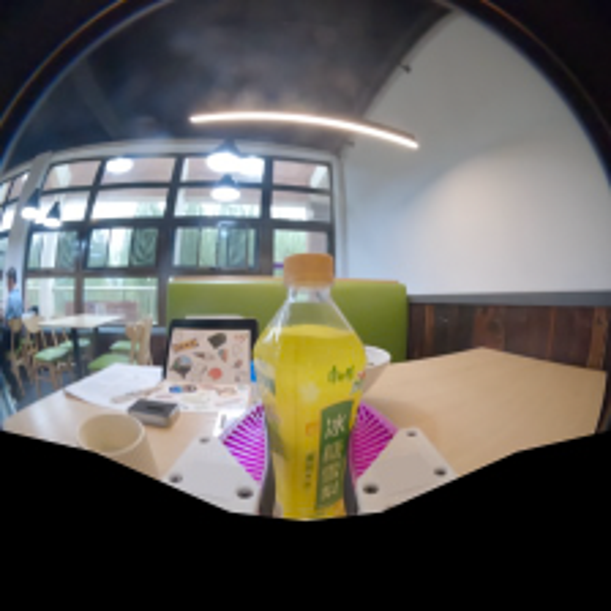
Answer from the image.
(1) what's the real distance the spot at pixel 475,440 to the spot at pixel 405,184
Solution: 2.00 m.
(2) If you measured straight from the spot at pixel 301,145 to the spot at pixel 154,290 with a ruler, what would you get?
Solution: 3.04 m.
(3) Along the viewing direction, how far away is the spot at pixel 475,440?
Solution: 0.23 m.
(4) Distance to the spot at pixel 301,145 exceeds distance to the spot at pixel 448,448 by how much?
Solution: 2.91 m.
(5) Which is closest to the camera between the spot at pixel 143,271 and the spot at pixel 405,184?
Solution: The spot at pixel 405,184.
